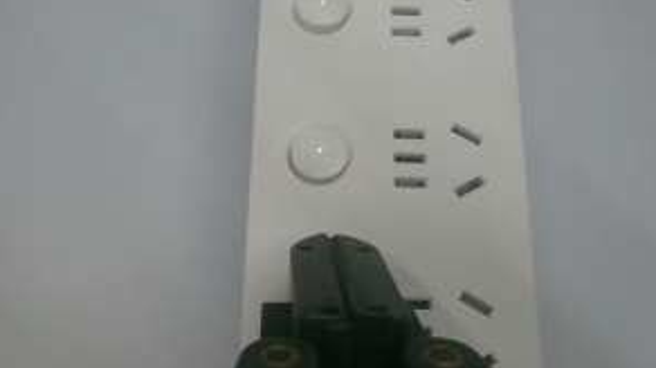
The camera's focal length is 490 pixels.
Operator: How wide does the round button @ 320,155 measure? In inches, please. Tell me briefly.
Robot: About 0.6in, judging by the image.
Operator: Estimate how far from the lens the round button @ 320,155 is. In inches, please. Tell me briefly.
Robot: About 4.9in from the camera.
